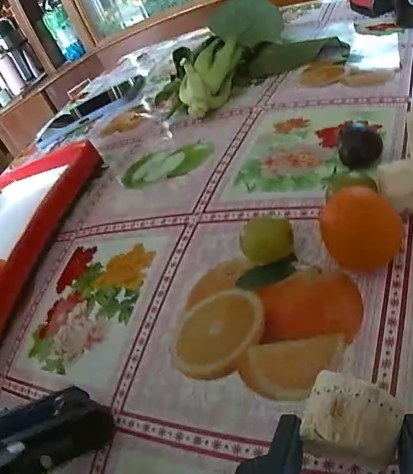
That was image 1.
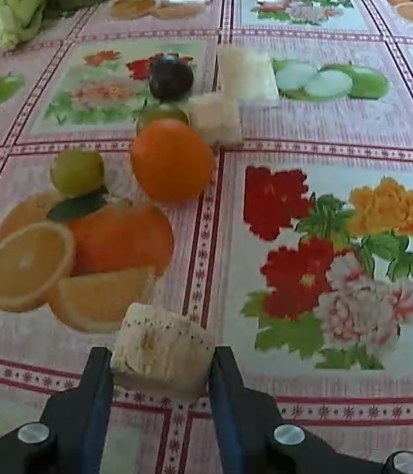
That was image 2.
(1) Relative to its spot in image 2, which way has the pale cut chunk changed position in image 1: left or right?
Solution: right
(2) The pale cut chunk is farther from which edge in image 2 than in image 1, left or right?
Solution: right
